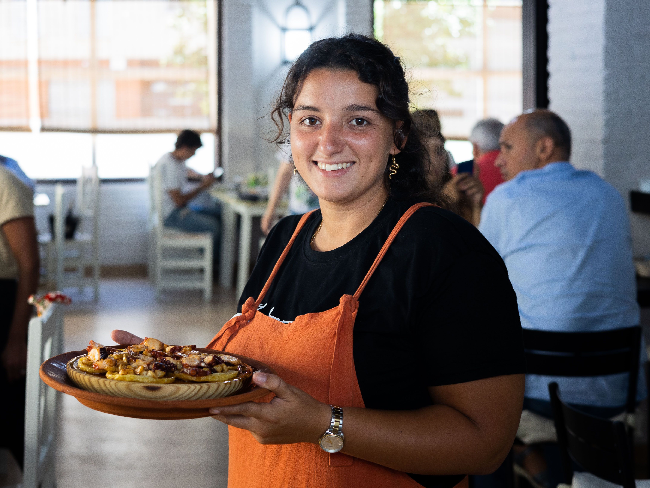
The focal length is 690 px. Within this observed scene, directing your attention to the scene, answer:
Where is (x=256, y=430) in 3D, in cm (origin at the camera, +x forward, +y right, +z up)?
(90, -9, -24)

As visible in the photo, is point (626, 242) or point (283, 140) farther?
point (626, 242)

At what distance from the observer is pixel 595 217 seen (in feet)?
7.82

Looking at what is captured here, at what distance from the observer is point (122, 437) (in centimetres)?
341

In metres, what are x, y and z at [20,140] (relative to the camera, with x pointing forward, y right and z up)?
(7.62, -3.35, 1.14)

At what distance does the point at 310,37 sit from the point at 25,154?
3397 mm

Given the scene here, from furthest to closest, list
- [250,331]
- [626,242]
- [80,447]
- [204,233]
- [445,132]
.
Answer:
[445,132] → [204,233] → [80,447] → [626,242] → [250,331]

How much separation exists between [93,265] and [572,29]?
4726 mm

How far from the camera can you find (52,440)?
7.17 feet

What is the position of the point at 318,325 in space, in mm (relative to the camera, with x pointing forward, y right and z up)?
(1076, -9, -126)

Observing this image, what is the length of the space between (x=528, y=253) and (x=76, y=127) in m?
6.46

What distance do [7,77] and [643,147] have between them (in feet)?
21.3

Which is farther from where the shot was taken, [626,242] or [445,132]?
[445,132]

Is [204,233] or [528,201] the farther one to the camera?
[204,233]

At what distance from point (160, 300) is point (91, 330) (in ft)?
4.01

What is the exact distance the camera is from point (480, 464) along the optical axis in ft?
3.23

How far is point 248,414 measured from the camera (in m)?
0.88

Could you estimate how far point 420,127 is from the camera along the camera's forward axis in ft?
4.05

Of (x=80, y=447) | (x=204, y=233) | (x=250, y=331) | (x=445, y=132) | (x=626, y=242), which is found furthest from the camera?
(x=445, y=132)

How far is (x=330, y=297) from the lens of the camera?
1.11m

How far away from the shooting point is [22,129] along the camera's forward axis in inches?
297

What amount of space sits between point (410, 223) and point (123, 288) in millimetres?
6371

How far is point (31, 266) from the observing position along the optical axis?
2.52 m
